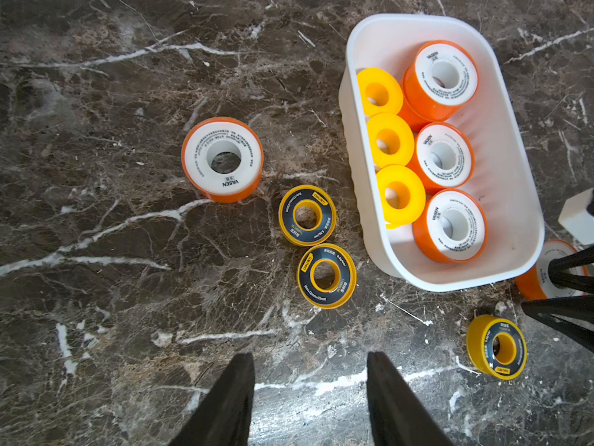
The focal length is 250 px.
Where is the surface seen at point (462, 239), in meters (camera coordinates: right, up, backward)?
(0.169, -0.015, -0.246)

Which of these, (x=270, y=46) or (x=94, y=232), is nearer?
(x=94, y=232)

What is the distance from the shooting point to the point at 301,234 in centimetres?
23.6

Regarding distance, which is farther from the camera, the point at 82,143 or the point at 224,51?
the point at 224,51

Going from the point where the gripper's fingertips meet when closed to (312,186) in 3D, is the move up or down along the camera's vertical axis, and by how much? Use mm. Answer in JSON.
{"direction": "up", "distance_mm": 87}

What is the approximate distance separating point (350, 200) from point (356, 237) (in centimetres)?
3.8

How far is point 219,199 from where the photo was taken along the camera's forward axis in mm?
236

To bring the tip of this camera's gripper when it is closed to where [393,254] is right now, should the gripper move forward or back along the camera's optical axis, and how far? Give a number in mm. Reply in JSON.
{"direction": "forward", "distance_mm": 96}

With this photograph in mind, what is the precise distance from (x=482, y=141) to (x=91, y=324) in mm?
406

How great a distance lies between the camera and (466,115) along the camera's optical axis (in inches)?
10.74

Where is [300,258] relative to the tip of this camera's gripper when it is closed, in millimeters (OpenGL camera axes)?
(0, 18, -153)

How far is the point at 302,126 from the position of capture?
27.4cm

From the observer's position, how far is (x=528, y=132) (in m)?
0.319

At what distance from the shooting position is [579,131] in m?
0.333

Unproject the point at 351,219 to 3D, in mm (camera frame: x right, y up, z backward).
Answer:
(59, 3, -263)

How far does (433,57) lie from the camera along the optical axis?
252 mm

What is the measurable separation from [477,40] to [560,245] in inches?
8.99

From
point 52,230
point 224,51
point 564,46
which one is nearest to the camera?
point 52,230

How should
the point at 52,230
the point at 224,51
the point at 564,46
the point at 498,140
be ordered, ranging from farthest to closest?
the point at 564,46, the point at 224,51, the point at 498,140, the point at 52,230

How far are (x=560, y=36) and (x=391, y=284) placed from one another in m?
0.460

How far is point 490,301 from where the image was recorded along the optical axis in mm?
268

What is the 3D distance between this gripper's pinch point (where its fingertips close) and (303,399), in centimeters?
16.4

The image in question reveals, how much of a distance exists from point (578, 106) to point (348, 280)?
43.0 centimetres

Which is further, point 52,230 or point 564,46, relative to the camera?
point 564,46

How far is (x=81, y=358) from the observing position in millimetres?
210

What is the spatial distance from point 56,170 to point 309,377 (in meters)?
0.286

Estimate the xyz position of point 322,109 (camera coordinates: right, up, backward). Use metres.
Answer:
(0.030, 0.121, -0.282)
